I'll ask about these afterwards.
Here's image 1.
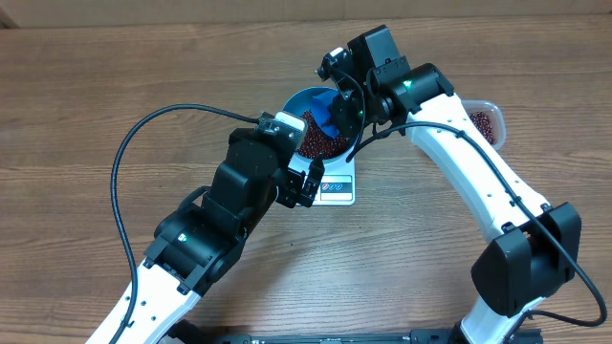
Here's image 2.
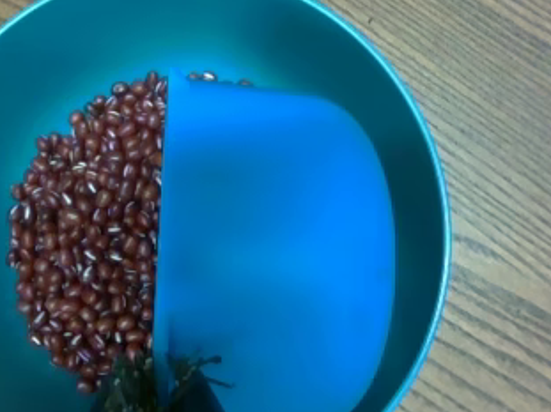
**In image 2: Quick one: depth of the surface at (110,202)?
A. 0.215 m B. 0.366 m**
A

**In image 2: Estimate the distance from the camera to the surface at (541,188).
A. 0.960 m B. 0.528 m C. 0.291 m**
C

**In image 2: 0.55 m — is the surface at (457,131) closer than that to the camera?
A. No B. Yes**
B

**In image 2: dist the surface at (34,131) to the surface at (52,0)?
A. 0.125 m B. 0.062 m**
B

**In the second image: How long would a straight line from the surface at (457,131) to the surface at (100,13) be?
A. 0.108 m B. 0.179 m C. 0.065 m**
B

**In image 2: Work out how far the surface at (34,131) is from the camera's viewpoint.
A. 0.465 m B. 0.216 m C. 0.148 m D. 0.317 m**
B

